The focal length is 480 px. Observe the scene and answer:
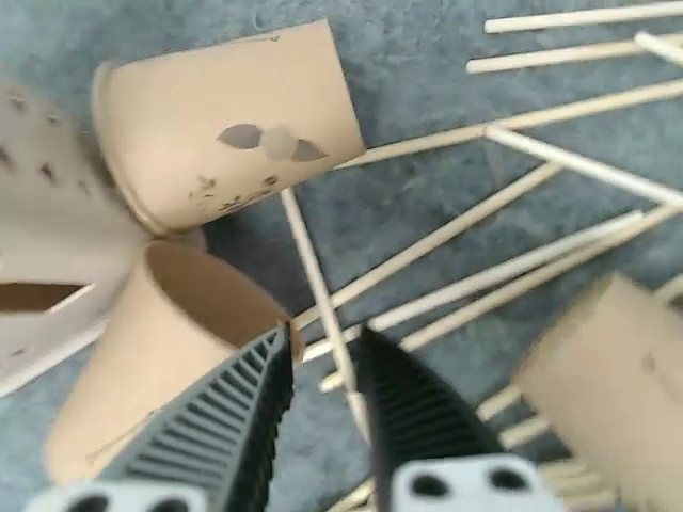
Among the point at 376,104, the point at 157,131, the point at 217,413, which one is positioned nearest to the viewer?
the point at 217,413

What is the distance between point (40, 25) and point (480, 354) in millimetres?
274

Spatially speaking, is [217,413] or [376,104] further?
[376,104]

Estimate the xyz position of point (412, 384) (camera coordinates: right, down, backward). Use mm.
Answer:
(15, 26, -99)

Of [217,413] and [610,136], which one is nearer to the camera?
[217,413]

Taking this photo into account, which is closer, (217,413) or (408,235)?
(217,413)

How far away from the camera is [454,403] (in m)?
0.09

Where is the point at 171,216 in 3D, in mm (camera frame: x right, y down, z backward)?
(-64, -16, -184)

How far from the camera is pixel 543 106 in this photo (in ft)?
0.67

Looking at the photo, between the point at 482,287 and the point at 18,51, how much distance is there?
0.863 ft

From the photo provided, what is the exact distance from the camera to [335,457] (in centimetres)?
21.2

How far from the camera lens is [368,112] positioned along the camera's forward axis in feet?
0.72

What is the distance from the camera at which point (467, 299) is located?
8.17 inches

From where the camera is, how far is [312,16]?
22.6cm

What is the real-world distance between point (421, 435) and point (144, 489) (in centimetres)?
4.5

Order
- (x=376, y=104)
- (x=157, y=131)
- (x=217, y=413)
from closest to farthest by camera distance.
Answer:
(x=217, y=413) → (x=157, y=131) → (x=376, y=104)

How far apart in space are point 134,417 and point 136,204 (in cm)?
7.6

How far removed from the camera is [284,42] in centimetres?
16.6

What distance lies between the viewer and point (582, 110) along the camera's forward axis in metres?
0.20

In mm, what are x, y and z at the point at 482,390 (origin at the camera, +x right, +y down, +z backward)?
(61, 56, -204)

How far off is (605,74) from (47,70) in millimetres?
265

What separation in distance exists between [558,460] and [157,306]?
0.555 feet

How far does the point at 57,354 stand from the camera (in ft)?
0.72
